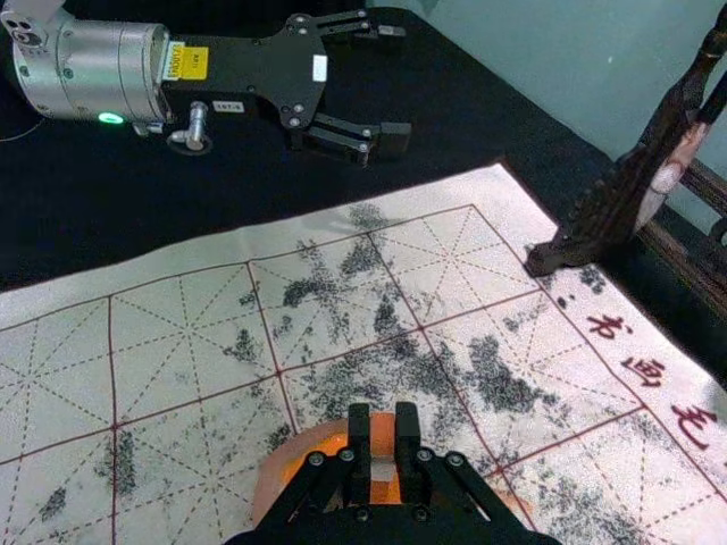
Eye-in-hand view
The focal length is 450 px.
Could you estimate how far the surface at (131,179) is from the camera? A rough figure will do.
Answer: About 403 mm from the camera.
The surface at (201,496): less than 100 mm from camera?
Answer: Nope
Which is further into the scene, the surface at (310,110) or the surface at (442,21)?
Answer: I'd go with the surface at (442,21).
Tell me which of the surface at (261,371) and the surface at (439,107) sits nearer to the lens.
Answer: The surface at (261,371) sits closer.
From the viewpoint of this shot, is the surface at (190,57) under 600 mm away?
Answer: Yep
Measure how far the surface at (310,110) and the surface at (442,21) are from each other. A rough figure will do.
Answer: I get 474 mm.
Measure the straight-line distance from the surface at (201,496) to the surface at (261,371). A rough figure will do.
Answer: That's roughly 76 mm.
